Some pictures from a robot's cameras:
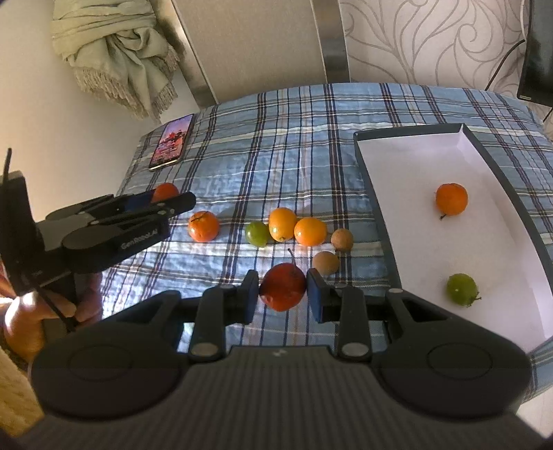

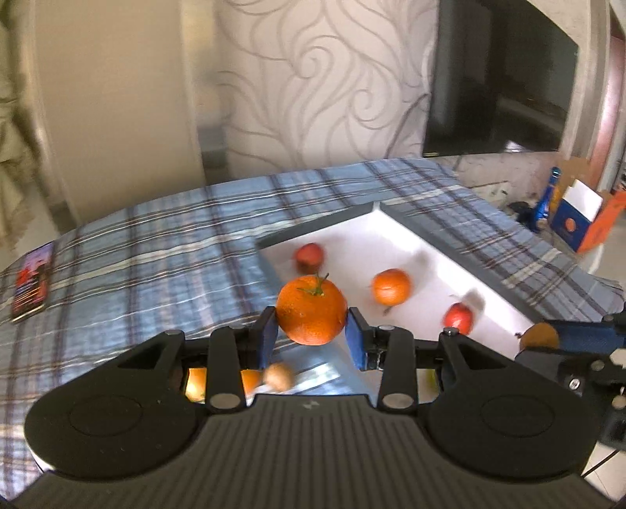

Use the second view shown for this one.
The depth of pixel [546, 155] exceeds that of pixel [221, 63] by 0.607 m.
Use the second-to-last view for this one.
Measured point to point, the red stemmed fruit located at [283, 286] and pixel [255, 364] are 0.078 m apart.
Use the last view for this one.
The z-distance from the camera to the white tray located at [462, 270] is 0.283 m.
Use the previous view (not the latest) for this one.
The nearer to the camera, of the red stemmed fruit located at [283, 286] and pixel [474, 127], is the red stemmed fruit located at [283, 286].
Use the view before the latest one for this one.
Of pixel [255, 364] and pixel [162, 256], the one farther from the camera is pixel [162, 256].
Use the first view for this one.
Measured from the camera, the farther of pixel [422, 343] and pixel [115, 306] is pixel [115, 306].
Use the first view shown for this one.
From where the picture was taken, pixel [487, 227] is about 0.225 m away.
